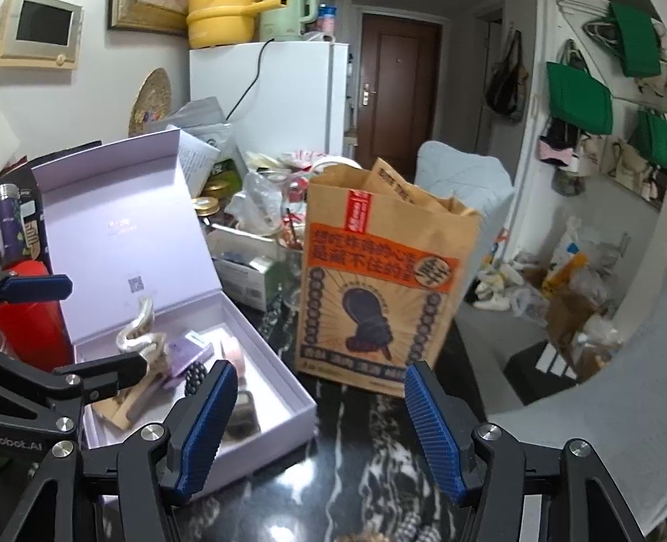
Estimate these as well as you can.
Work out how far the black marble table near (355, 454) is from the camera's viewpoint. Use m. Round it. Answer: 0.30m
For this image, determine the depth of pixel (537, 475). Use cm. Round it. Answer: 6cm
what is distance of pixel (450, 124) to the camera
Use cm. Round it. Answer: 312cm
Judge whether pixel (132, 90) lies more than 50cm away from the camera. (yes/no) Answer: Yes
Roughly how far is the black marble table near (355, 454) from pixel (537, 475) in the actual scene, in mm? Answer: 277mm
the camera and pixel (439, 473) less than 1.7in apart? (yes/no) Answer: No
